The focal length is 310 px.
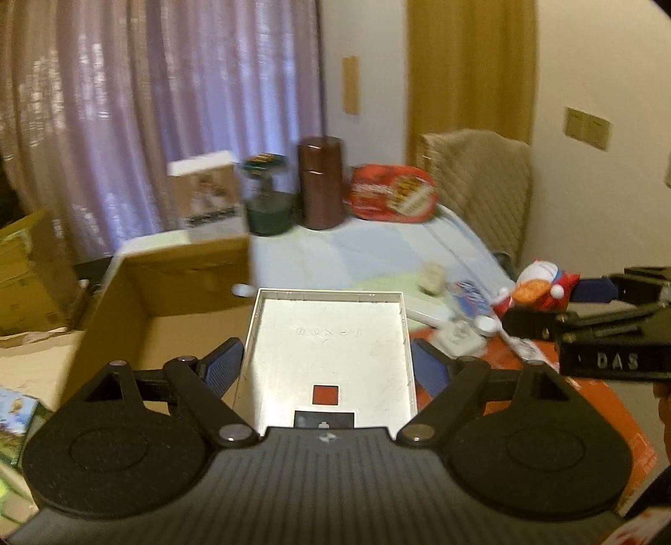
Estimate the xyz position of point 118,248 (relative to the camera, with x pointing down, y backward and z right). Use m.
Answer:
(-0.100, -1.472, -1.171)

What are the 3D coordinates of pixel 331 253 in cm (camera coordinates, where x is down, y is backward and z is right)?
(-2.6, -61.1, 0.6)

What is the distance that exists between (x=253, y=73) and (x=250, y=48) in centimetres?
12.7

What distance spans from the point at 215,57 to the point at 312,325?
4.748ft

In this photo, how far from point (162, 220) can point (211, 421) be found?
162.3cm

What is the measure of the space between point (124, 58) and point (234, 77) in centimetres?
55.9

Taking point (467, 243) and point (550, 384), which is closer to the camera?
point (550, 384)

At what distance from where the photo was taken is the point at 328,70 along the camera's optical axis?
1175 mm

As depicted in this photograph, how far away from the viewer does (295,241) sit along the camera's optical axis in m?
0.66

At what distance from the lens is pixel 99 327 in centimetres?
30.2

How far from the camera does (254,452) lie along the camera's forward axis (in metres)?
0.05

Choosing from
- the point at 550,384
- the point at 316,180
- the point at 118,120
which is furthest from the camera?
the point at 118,120

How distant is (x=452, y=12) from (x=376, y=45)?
256mm

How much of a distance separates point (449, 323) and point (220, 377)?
38.1cm

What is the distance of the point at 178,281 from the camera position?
0.43 metres

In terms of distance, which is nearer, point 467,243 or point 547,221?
point 467,243

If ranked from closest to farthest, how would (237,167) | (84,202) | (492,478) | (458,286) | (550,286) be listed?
1. (492,478)
2. (550,286)
3. (458,286)
4. (237,167)
5. (84,202)

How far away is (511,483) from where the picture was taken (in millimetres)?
39

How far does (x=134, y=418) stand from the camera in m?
0.06

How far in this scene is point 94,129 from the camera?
3.575 feet

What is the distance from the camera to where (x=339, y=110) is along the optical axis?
1.17 meters

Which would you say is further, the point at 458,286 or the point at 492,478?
the point at 458,286

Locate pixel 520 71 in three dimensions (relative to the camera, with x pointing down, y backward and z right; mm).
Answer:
(-601, -688, 592)
